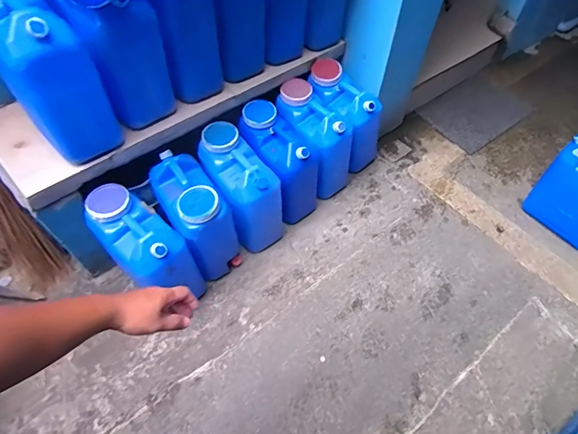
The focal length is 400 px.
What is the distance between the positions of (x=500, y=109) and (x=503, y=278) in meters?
1.11

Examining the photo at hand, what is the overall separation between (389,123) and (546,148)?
2.720ft

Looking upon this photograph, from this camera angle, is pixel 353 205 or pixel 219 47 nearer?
pixel 219 47

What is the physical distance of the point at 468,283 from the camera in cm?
150.1

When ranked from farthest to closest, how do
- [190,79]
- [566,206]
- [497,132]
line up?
[497,132] > [566,206] > [190,79]

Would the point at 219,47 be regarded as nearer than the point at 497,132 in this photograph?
Yes

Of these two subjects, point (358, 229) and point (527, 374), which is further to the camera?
point (358, 229)

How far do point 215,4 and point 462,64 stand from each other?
1.64 meters

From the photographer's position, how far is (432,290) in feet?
4.89

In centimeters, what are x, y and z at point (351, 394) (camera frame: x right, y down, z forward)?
(20.8, 58.7, 131.5)

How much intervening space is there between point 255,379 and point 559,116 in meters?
2.06

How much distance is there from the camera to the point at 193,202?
1253mm

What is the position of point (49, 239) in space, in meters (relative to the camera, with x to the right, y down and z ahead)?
(-0.847, 0.081, 1.544)

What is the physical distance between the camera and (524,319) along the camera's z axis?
143.9 cm

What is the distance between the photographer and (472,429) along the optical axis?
1.24 metres

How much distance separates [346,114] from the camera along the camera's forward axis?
1555mm

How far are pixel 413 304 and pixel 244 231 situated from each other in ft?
2.23

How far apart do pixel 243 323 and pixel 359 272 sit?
47.5cm

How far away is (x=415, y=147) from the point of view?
1953mm

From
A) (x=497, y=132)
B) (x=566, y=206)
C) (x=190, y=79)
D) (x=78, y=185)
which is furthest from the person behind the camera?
(x=497, y=132)

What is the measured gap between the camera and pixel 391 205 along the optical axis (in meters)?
1.73

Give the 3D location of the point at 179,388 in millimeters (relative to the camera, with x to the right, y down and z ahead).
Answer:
(-349, 555, 1350)

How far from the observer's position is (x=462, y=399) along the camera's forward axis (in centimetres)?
129.0
